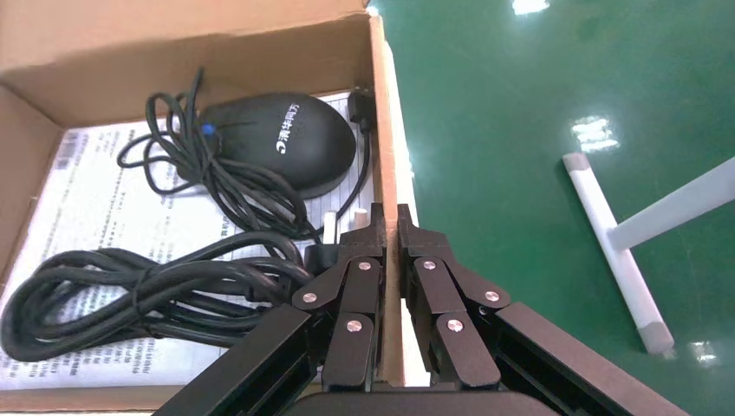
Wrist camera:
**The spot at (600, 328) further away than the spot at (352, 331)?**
yes

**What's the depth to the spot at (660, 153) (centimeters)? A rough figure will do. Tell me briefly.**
The camera is 91 cm from the spot at (660, 153).

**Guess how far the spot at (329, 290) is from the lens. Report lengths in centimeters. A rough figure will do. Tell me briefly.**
That's 10 cm.

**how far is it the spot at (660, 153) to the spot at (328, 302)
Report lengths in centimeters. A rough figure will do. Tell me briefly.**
I'd say 109 cm.

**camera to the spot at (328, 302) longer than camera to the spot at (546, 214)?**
no

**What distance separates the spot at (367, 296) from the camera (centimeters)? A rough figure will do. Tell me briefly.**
I'd estimate 10 cm.

